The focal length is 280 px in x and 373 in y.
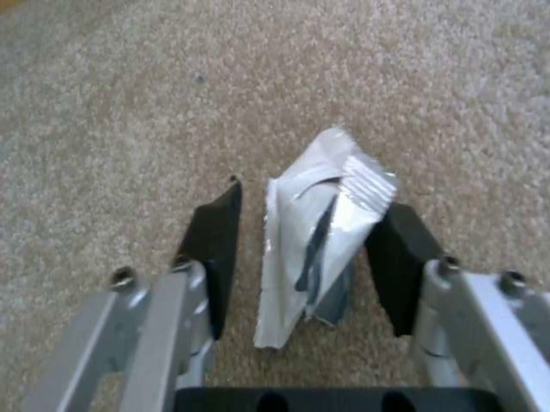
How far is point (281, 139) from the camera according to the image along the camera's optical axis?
18.7 cm

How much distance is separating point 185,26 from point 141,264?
162mm

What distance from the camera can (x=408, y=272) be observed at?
0.290ft

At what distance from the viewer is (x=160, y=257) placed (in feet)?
0.574

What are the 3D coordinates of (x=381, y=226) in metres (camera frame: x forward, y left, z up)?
(0.107, -0.041, -0.006)

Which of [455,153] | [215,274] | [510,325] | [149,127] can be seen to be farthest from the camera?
[149,127]

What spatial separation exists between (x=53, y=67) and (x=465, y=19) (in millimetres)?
347

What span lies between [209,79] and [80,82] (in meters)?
0.125

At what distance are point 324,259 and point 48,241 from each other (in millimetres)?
202

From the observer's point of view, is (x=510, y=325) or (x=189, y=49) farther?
(x=189, y=49)

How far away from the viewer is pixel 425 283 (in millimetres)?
82

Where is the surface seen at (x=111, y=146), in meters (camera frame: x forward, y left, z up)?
(0.214, 0.126, 0.034)

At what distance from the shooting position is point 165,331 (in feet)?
0.208

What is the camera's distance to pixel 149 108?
21.9cm

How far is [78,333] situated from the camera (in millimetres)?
65

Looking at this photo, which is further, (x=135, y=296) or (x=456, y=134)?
(x=456, y=134)

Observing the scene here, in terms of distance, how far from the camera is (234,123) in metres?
0.199

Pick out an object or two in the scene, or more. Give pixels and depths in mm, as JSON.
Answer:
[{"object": "crumpled silver wrapper", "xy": [318, 241], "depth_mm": 104}]
